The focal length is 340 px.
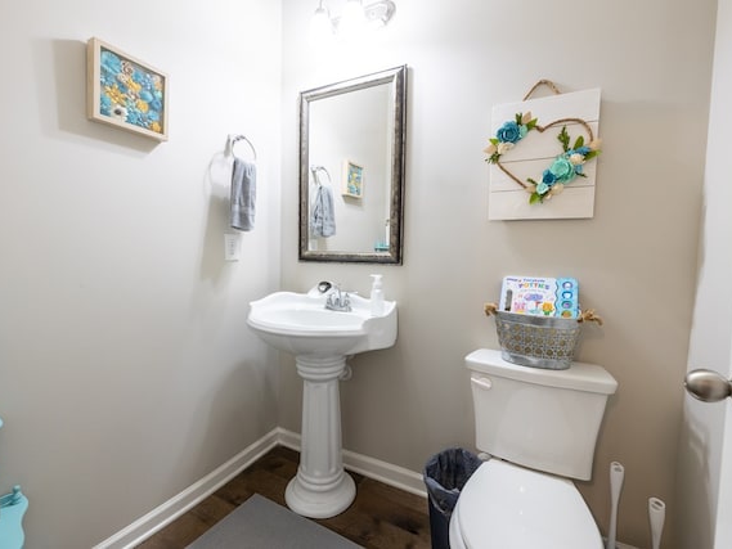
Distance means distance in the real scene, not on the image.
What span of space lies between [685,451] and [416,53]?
1.74 m

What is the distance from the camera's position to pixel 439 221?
4.70 feet

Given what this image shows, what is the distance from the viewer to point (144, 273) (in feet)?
4.03

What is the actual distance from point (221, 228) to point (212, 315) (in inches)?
15.8

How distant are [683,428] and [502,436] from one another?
56cm

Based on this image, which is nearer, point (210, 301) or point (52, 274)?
point (52, 274)

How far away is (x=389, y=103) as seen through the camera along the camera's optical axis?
150 cm

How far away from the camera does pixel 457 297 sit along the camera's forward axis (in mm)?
1414

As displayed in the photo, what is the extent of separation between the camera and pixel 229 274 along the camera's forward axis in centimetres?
158

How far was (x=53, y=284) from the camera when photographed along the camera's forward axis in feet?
3.26

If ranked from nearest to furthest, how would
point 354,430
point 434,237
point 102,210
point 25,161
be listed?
point 25,161, point 102,210, point 434,237, point 354,430

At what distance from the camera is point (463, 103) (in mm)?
1364

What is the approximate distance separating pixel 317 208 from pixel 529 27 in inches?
43.8

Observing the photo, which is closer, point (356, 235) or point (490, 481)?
point (490, 481)

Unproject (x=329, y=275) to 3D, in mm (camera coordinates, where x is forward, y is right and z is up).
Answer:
(1696, -186, -6)

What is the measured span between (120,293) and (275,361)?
914 millimetres

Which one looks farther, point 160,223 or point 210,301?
point 210,301

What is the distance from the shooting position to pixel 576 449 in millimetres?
1079

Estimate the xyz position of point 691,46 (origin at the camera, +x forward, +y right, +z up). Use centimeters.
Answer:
(105, 99, 69)

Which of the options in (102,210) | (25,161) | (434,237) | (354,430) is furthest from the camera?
(354,430)

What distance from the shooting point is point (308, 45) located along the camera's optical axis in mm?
1683

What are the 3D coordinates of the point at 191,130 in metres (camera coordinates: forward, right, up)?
(1.35, -0.72, 0.59)

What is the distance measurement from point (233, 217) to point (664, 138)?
1.57 m
